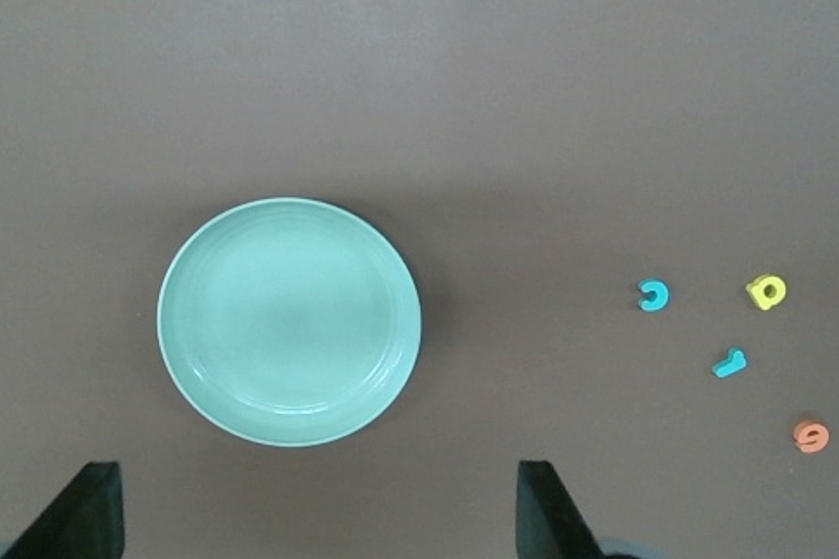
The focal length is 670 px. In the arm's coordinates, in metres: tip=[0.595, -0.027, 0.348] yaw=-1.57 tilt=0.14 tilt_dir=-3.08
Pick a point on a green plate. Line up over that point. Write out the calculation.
Green plate: at (291, 324)
Spot straight below the gripper: (345, 196)
Error right in the image ~ -0.045 m
Error up in the image ~ -0.099 m
Image right, in the arm's axes = (cos(yaw), sin(yaw)) = (cos(-1.57), sin(-1.57)) = (0.001, -1.000)
Image up, in the arm's axes = (-sin(yaw), cos(yaw)) = (1.000, 0.001)
Move = error right * image right + error up * image up = -0.045 * (0.001, -1.000) + (-0.099) * (1.000, 0.001) = (-0.099, 0.045) m
New position = tip + move = (0.595, -0.027) + (-0.099, 0.045) = (0.496, 0.018) m
Distance to move = sqrt((-0.099)**2 + 0.045**2) = 0.109 m
Lined up already (within 0.02 m)? 0.109 >= 0.02, so no
